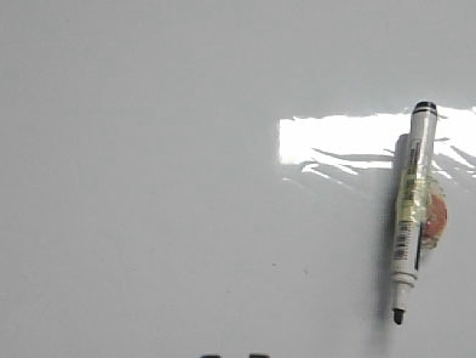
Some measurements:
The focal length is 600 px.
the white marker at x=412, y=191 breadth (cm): 1.6
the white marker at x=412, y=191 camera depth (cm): 33.9
